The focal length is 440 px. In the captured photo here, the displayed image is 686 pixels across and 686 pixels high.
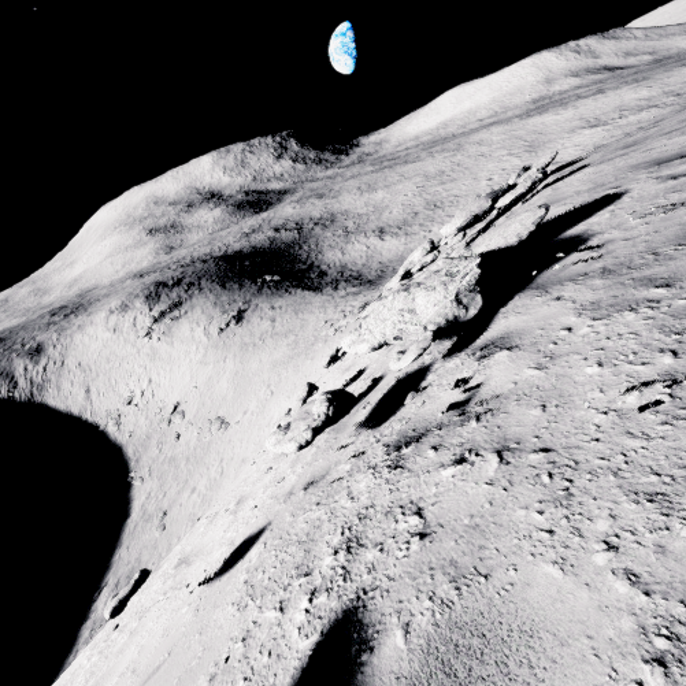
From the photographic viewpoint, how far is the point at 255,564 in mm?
3677

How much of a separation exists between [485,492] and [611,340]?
1460 millimetres

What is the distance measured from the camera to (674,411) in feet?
6.77

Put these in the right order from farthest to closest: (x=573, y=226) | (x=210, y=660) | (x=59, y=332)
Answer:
1. (x=59, y=332)
2. (x=573, y=226)
3. (x=210, y=660)

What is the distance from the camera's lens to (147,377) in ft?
188

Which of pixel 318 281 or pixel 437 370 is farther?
pixel 318 281

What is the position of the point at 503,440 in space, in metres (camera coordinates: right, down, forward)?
(0.88, 0.54, 2.45)

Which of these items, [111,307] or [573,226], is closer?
[573,226]

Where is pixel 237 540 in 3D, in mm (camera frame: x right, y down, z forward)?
(-1180, 2196, 4807)

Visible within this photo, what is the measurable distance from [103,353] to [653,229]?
226ft

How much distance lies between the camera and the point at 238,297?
6235cm

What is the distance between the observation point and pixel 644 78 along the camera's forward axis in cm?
7776

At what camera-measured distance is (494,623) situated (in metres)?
1.54

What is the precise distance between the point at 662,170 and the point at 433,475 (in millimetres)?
6082

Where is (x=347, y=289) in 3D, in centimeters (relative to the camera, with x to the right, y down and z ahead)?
(40, -653, 5416)

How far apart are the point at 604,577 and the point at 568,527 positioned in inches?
9.8

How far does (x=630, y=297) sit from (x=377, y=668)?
9.81ft

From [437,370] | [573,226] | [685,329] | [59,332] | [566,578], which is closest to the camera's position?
[566,578]

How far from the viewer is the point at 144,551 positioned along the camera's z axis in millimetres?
32650

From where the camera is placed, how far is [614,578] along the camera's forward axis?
1.50m

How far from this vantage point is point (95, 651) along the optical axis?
5535 millimetres

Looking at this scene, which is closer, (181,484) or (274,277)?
(181,484)

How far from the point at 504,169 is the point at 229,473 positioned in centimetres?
6489
